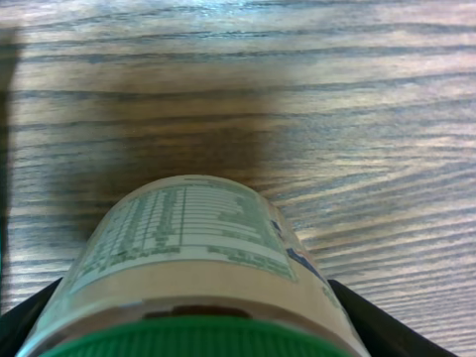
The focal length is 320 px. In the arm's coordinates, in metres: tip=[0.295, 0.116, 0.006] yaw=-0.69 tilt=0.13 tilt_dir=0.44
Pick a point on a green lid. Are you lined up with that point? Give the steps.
Green lid: pixel (195, 336)
Going straight down, the gripper lands at: (199, 267)
Error right in the image ≈ -0.003 m
Error up in the image ≈ 0.026 m, after correcting for the viewing angle (in raw pixels, the point is below the landing spot)
Image right, in the arm's axes = (cos(yaw), sin(yaw)) = (cos(-0.69), sin(-0.69)) = (0.771, -0.637)
Image up, in the arm's axes = (-sin(yaw), cos(yaw)) = (0.637, 0.771)
Move = error right × image right + error up × image up = -0.003 × (0.771, -0.637) + 0.026 × (0.637, 0.771) = (0.014, 0.022) m
New position = tip + move = (0.295, 0.116) + (0.014, 0.022) = (0.309, 0.138) m
Distance to move = √(0.014² + 0.022²) = 0.026 m
Lined up (within 0.02 m)? 0.026 ≥ 0.02, so no
